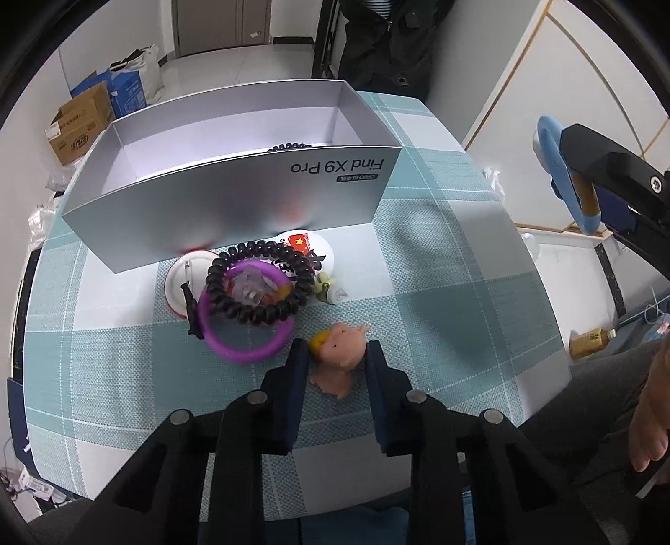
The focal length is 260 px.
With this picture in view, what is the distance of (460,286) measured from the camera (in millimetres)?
156

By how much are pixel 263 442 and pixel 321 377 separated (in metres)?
0.054

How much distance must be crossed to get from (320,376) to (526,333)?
0.150 m

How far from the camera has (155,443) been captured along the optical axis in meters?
0.049

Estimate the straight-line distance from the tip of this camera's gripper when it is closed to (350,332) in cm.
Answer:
2.3

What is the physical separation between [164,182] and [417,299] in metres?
0.146

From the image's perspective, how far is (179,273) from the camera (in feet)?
0.424

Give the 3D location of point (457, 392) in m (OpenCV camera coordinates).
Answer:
(0.069, 0.060, 0.126)

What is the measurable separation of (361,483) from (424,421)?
0.229 ft

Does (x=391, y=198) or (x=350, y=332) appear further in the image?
(x=391, y=198)

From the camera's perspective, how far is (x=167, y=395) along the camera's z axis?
0.339ft

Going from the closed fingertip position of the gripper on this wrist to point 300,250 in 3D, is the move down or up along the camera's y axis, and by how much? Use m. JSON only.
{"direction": "up", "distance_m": 0.055}

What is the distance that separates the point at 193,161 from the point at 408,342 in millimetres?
207

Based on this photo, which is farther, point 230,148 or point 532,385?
point 230,148

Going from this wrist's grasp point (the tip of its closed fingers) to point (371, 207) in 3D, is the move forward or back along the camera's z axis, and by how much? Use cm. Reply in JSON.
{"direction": "forward", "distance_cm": 2.2}

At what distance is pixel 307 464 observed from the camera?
0.101 m

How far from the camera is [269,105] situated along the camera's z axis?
0.152 m

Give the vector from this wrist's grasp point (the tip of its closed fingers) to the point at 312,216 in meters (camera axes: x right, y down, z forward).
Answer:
(-0.012, -0.074, 0.014)

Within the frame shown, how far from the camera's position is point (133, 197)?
0.283 ft

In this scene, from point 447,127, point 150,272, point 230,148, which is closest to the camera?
point 150,272

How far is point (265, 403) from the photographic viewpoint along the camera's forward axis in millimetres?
72

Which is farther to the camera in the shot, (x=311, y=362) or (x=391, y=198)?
(x=391, y=198)

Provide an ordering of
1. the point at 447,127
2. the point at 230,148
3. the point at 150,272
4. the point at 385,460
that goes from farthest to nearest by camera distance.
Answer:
the point at 447,127 → the point at 230,148 → the point at 150,272 → the point at 385,460

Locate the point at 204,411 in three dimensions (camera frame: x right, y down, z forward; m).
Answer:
(-0.064, 0.062, 0.104)

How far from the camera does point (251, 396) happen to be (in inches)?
2.94

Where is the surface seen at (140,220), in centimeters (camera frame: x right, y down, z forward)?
(-9.7, -3.3, 10.0)

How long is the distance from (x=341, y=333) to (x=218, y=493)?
0.084 meters
